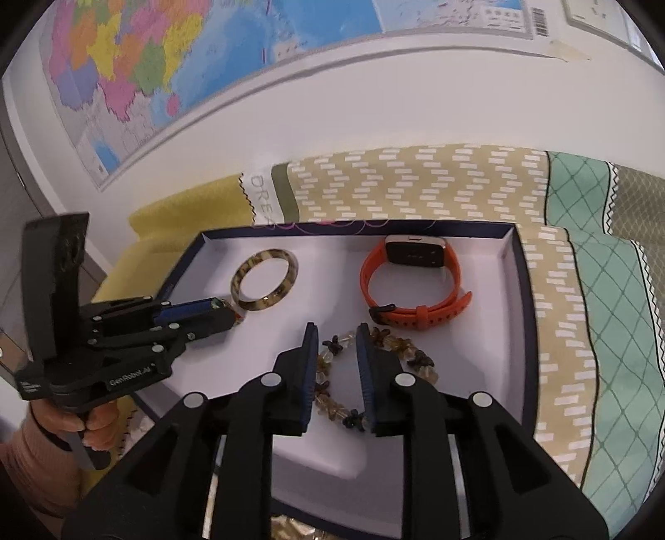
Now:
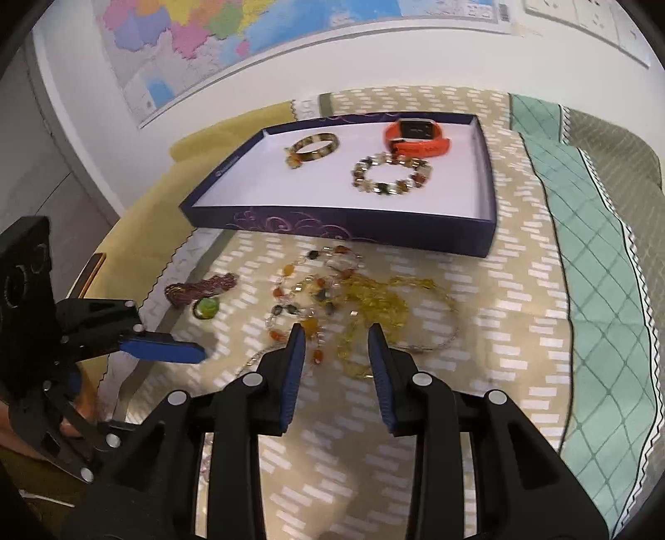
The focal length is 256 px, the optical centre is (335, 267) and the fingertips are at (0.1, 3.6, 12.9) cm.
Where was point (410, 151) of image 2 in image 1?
[405, 326]
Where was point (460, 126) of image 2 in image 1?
[486, 241]
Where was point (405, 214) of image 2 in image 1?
out of view
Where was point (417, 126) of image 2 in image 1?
[419, 251]
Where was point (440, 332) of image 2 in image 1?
out of view
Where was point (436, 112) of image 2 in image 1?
[447, 218]
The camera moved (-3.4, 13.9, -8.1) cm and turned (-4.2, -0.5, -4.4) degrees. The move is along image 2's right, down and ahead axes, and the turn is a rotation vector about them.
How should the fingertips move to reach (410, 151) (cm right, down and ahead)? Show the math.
Match in image 1: (405, 326)
Lens distortion: too large to triangulate
Depth by eye ≈ 22.4 cm
Right of the camera ≈ 7.4 cm
Down from the camera ≈ -11.3 cm
Offset = (right, down, depth) - fingertips = (7.4, -11.3, 22.4) - (0.1, 3.6, 12.9) = (7.3, -14.9, 9.5) cm
If I closed now, would that point be between the fingertips? no
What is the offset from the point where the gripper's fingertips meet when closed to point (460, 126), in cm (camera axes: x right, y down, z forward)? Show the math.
Match in image 1: (486, 241)
Lens distortion: too large to triangulate
Depth by eye ≈ 23.2 cm
Right of the camera ≈ 14.2 cm
Down from the camera ≈ -15.9 cm
Offset = (right, down, depth) - fingertips = (14.2, -15.9, 23.2) - (0.1, 3.6, 12.9) = (14.1, -19.5, 10.3) cm
If I closed now, would that point be between the fingertips? no
